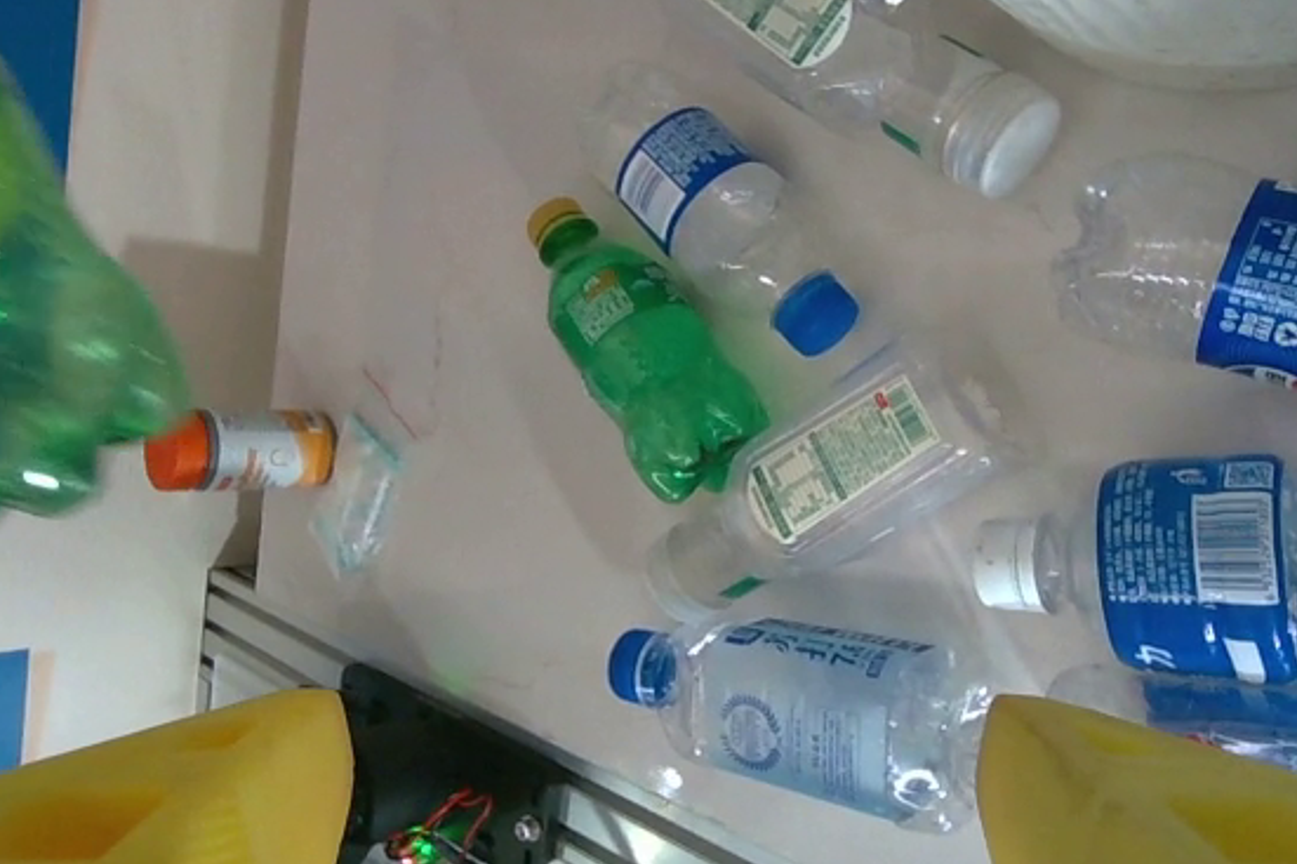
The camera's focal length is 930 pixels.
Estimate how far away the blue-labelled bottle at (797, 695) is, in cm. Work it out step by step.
Real size: about 5.9 cm
Edge pixels: (783, 787), (809, 624)
Size in pixels = sqrt((809 - 783)^2 + (787 - 624)^2) = 165 px
Distance from the camera = focal length * real size / size in pixels = 930 * 5.9 / 165 = 33.3 cm
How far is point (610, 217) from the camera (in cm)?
47.6
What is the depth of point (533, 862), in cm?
48.4
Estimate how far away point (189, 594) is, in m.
0.742
